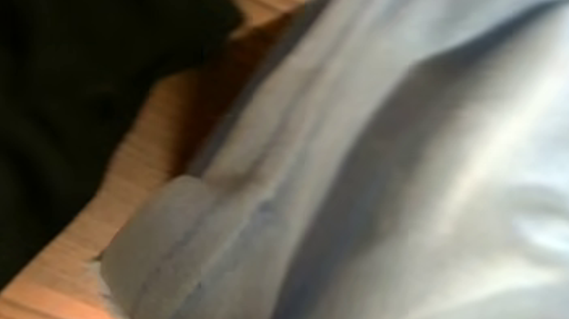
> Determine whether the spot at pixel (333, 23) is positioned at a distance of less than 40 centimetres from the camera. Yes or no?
yes
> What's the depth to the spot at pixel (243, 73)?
Around 20.7 centimetres.
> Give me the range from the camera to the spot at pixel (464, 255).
22.5 centimetres from the camera.
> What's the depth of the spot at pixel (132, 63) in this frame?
The depth is 17.3 centimetres.
